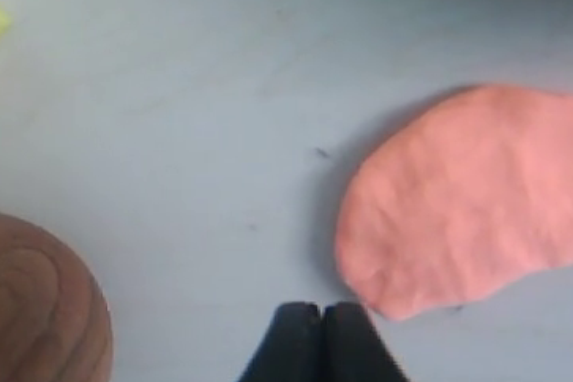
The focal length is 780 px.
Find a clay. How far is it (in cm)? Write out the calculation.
Position in the image: (512, 182)
Edges: (458, 93), (521, 276)
Span in the image = √((521 - 458)² + (276 - 93)²) = 194 px
Actual span ≈ 4.5 cm
Distance = focal length × actual span / span in the image = 780 × 4.5 / 194 = 18.1 cm
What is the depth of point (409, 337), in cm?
20.5
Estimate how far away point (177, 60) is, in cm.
19.4
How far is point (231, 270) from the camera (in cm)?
20.9
